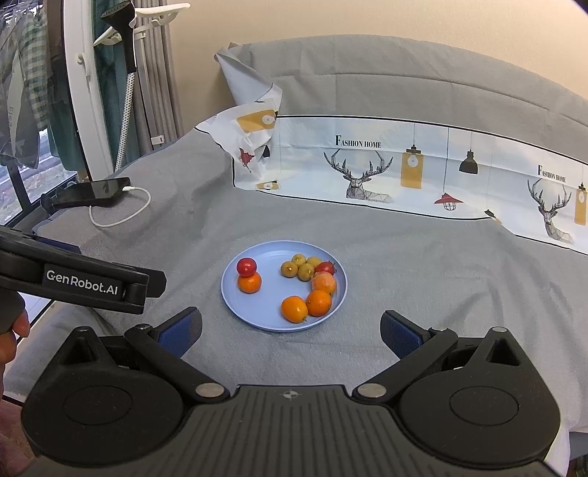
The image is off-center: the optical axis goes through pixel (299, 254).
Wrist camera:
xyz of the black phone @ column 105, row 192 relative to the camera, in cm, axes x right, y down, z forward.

-30.8, -8.8, 37.2

